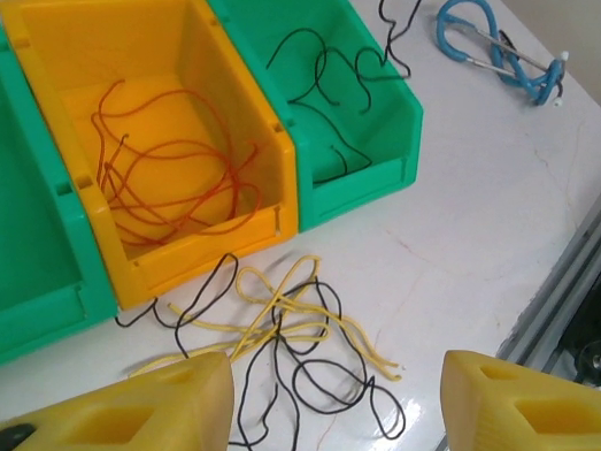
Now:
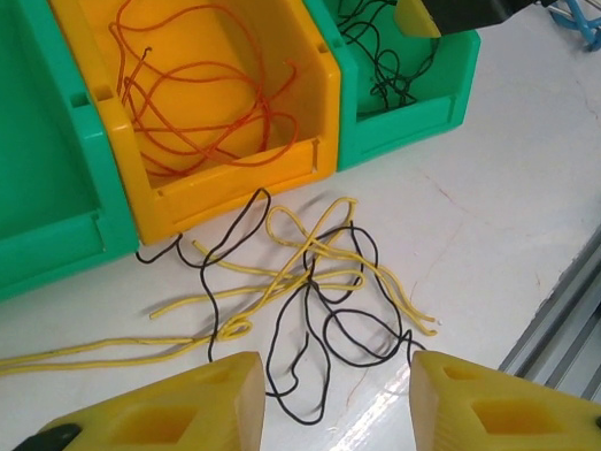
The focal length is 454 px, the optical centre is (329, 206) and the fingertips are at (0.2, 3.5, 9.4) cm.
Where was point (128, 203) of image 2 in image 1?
[107, 274]
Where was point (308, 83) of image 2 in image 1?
[267, 158]
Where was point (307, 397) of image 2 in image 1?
[278, 445]
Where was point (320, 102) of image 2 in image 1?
[278, 174]
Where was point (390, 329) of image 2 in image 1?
[355, 377]
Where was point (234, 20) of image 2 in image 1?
[204, 102]
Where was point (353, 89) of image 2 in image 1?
[307, 161]
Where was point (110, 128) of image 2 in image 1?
[90, 211]
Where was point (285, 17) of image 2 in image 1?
[245, 103]
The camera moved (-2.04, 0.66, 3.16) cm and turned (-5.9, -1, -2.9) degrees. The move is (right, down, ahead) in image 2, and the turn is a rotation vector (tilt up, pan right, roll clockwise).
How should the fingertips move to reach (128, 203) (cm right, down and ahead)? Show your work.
Match in image 1: (107, 274)
Lens distortion: small
Corrected for the turn = (107, 274) rotated by (5.9, 1, 2.9) degrees = (117, 216)
Parallax in y = 216 − 203 = 13 px
Pixels from centre = 216 − 206 = 10 px
Depth = (focal length × move down − pixels from centre × move ahead) ÷ parallax = (454 × 0.66 − 10 × 3.16) ÷ 13 = (299.64 − 31.6) ÷ 13 = 268.04 ÷ 13 = 20.6 cm
Right of the camera = (x − centre x) × depth ÷ focal length = (128 − 329) × 20.6 ÷ 454 = -9.1 cm
Down from the camera = (y − centre y) × depth ÷ focal length = (203 − 206) × 20.6 ÷ 454 = -0.1 cm
Offset = (right, down, depth) − fingertips = (-9.1, -0.1, 20.6) − (0.2, 3.5, 9.4) = (-9.3, -3.6, 11.2) cm
Between the fingers? no
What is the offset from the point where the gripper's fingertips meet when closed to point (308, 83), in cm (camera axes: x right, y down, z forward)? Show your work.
Match in image 1: (267, 158)
Lens distortion: small
Corrected for the turn = (267, 158) rotated by (5.9, 1, 2.9) degrees = (278, 107)
Parallax in x = 278 − 308 = -30 px
Pixels from centre = 278 − 329 = -51 px
Depth = (focal length × move right − pixels from centre × move ahead) ÷ parallax = (454 × (-2.04) − (-51) × 3.16) ÷ (-30) = (-926.16 − (-161.16)) ÷ (-30) = -765 ÷ (-30) = 25.5 cm
Right of the camera = (x − centre x) × depth ÷ focal length = (308 − 329) × 25.5 ÷ 454 = -1.2 cm
Down from the camera = (y − centre y) × depth ÷ focal length = (83 − 206) × 25.5 ÷ 454 = -6.9 cm
Offset = (right, down, depth) − fingertips = (-1.2, -6.9, 25.5) − (0.2, 3.5, 9.4) = (-1.4, -10.4, 16.1) cm
Between the fingers? no
